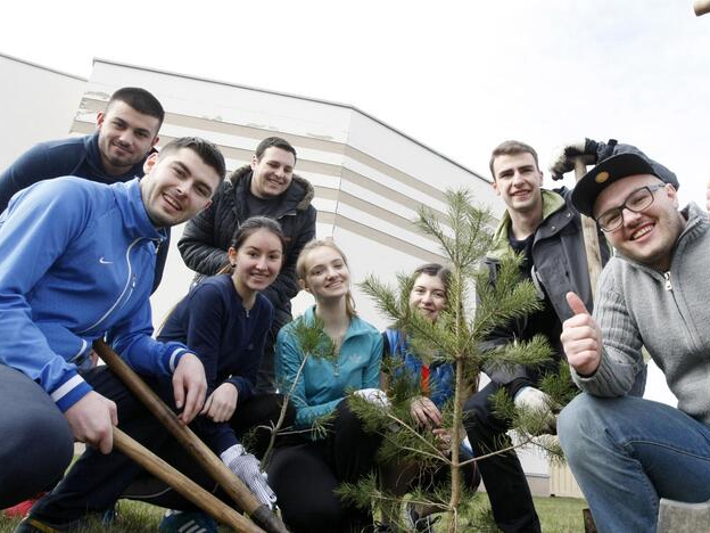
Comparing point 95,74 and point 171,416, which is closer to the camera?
point 171,416

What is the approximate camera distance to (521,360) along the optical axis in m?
2.18

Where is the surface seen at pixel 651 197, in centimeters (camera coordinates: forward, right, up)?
(195, 100, 23)

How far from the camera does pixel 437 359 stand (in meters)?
2.34

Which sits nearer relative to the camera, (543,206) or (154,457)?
(154,457)

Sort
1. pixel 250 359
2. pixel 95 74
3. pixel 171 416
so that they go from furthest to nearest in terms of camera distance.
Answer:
1. pixel 95 74
2. pixel 250 359
3. pixel 171 416

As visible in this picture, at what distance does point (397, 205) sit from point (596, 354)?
11462 millimetres

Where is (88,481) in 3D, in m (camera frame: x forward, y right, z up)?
(2.49, -1.07, -0.87)

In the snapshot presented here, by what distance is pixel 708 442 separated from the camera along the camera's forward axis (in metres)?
1.75

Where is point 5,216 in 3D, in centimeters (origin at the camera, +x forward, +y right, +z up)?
(213, -120, 17)

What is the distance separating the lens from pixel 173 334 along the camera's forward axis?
9.71 feet

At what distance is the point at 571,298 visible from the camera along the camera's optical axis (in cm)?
180

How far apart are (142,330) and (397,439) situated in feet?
3.97

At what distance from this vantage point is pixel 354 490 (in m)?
2.37

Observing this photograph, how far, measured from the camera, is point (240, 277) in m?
3.02

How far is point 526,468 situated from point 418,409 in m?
12.6

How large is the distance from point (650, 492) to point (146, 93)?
10.4ft

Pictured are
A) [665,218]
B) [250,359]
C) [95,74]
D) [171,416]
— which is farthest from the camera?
[95,74]

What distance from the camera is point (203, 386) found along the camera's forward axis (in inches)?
94.9

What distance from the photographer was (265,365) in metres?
3.62

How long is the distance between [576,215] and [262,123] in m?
10.3

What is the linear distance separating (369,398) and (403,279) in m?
0.50

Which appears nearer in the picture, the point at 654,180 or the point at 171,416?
the point at 654,180
